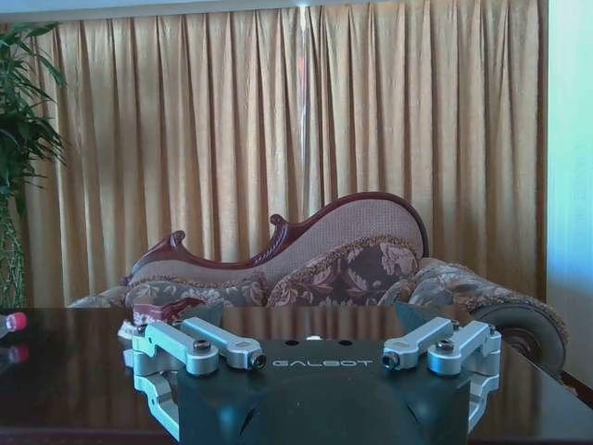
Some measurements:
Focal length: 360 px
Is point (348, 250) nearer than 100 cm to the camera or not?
No.
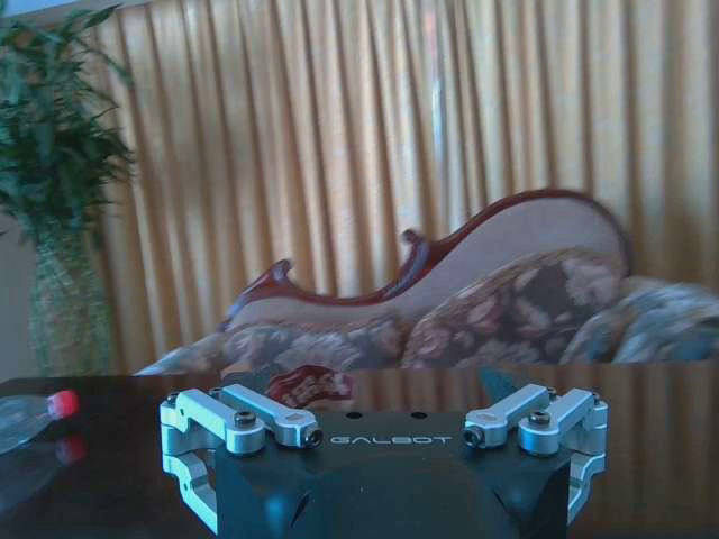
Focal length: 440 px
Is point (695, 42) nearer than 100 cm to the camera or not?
No.
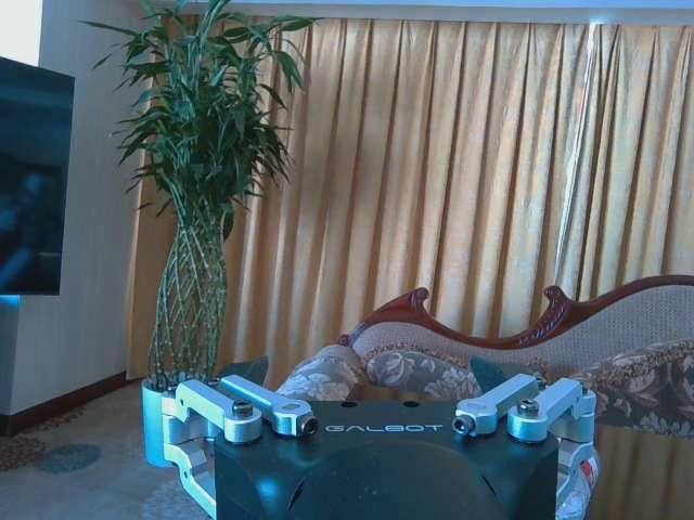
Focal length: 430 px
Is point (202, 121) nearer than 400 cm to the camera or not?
Yes.
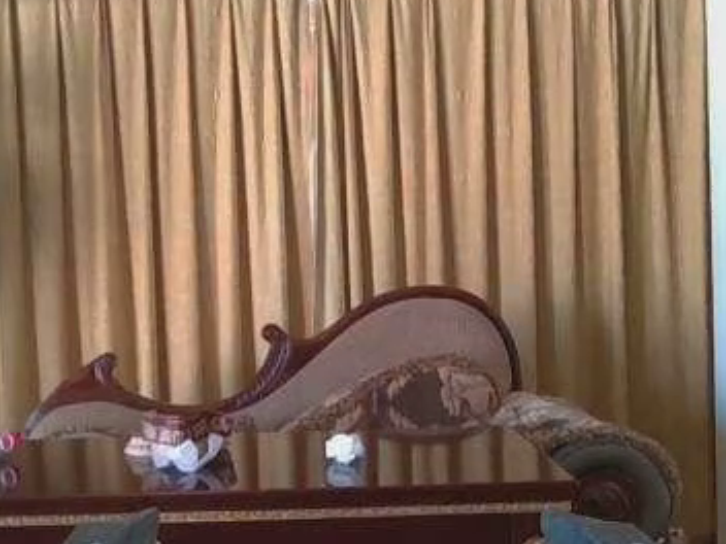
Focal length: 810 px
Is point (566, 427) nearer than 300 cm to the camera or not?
Yes.
